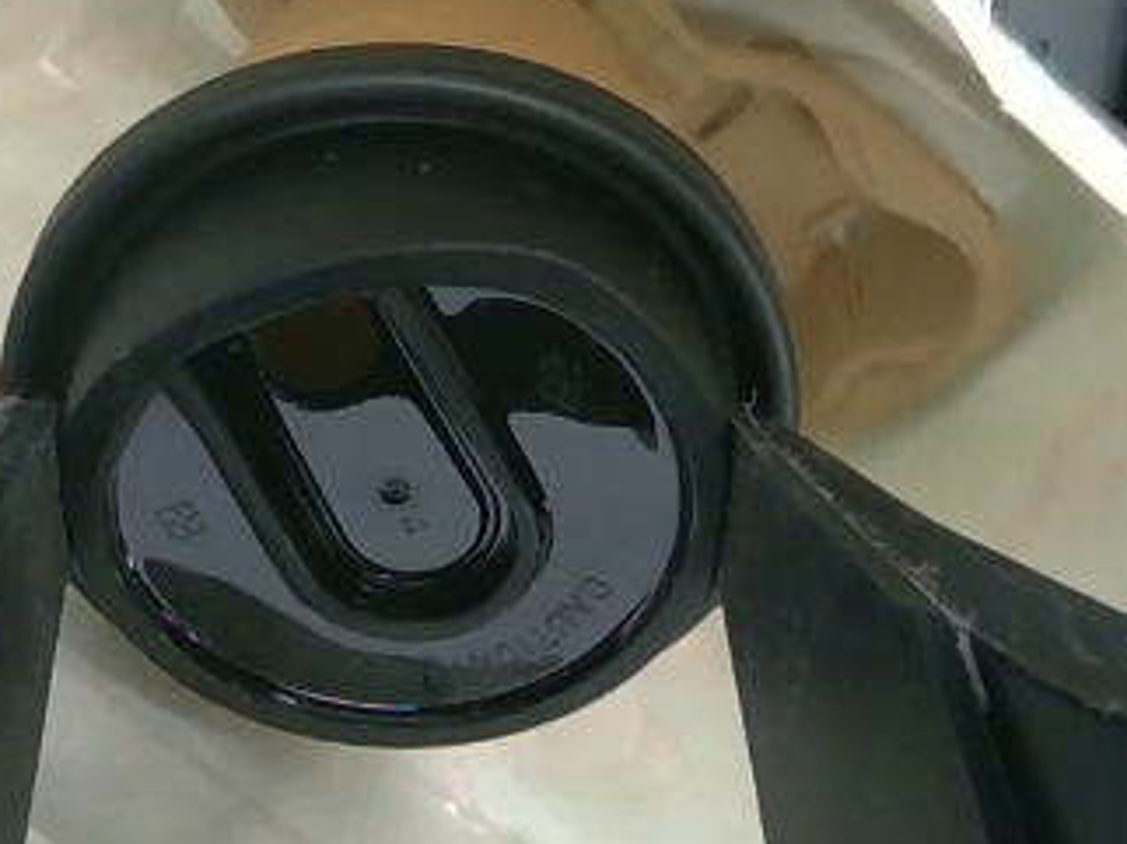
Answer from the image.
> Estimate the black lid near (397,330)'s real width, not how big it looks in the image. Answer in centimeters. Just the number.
7.5
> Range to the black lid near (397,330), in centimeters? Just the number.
13.6
